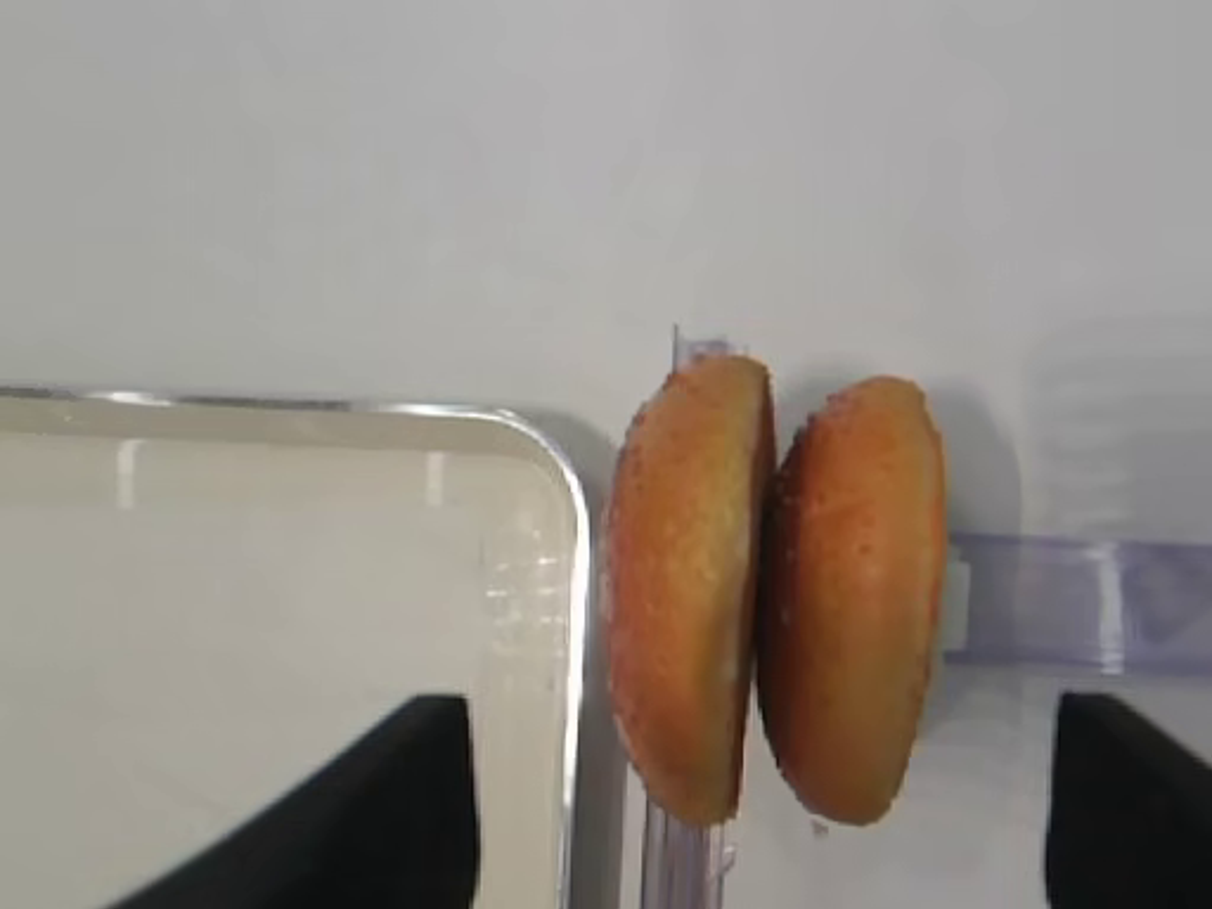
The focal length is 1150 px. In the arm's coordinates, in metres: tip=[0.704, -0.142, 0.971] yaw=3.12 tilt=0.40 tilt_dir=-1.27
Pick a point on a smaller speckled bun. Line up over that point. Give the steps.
Smaller speckled bun: at (855, 533)
Where the gripper would land: (819, 670)
Error right in the picture ≈ 0.006 m
Error up in the picture ≈ 0.025 m
Picture right, in the arm's axes = (cos(yaw), sin(yaw)) = (cos(3.12), sin(3.12)) = (-1.000, 0.022)
Picture up, in the arm's axes = (-sin(yaw), cos(yaw)) = (-0.022, -1.000)
Move = error right × picture right + error up × picture up = 0.006 × (-1.000, 0.022) + 0.025 × (-0.022, -1.000) = (-0.007, -0.025) m
New position = tip + move = (0.704, -0.142) + (-0.007, -0.025) = (0.697, -0.167) m
Distance to move = √((-0.007)² + (-0.025)²) = 0.026 m
Lined up already (within 0.02 m)? 0.026 ≥ 0.02, so no
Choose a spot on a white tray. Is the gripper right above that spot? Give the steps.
White tray: at (240, 578)
Where the gripper would land: (819, 670)
Error right in the picture ≈ -0.165 m
Error up in the picture ≈ 0.009 m
Picture right, in the arm's axes = (cos(yaw), sin(yaw)) = (cos(3.12), sin(3.12)) = (-1.000, 0.022)
Picture up, in the arm's axes = (-sin(yaw), cos(yaw)) = (-0.022, -1.000)
Move = error right × picture right + error up × picture up = -0.165 × (-1.000, 0.022) + 0.009 × (-0.022, -1.000) = (0.165, -0.013) m
New position = tip + move = (0.704, -0.142) + (0.165, -0.013) = (0.869, -0.155) m
Distance to move = √(0.165² + (-0.013)²) = 0.166 m
Lined up (within 0.02 m)? 0.166 ≥ 0.02, so no
